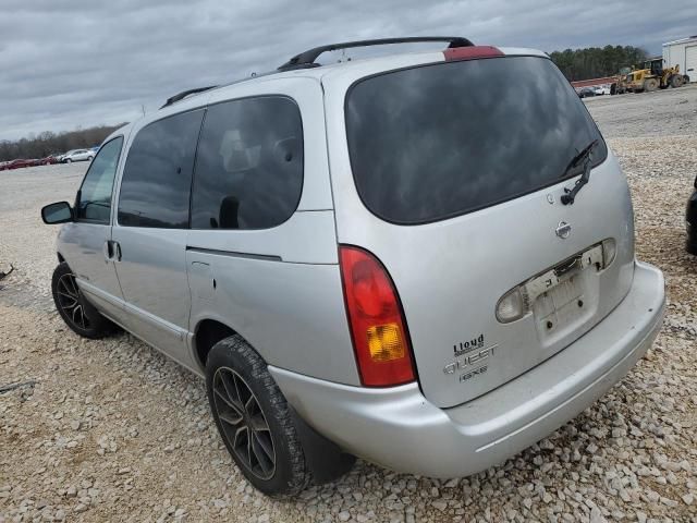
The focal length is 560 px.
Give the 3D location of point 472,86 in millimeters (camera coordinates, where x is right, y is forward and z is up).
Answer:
(485, 2195, 686)

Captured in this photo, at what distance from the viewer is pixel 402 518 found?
7.86 ft

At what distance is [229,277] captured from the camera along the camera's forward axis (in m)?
2.33

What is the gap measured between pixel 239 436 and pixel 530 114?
198 cm

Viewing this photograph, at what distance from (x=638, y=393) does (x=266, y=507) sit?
201 cm

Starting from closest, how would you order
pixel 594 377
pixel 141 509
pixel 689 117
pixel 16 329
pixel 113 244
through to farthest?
pixel 594 377 < pixel 141 509 < pixel 113 244 < pixel 16 329 < pixel 689 117

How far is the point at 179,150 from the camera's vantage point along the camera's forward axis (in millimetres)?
2893

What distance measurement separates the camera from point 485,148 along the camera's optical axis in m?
2.12

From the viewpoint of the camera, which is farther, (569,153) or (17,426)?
(17,426)

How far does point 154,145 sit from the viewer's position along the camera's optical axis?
125 inches

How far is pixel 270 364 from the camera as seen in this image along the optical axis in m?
2.27

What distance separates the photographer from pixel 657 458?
8.20 ft

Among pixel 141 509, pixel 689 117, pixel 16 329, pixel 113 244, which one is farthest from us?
pixel 689 117

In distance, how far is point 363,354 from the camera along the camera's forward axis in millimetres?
1883

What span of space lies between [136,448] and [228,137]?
1.88 m

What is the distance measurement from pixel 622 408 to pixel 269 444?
5.89 ft

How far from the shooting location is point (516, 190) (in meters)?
2.13

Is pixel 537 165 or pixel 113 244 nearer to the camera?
pixel 537 165

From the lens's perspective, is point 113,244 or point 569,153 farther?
point 113,244

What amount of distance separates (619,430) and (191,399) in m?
2.52

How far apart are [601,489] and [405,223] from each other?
4.86 ft

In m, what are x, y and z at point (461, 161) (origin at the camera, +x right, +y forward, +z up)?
(0.42, 2.06, 0.37)

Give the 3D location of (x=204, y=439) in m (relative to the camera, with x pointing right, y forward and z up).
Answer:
(-0.82, 3.19, -1.02)
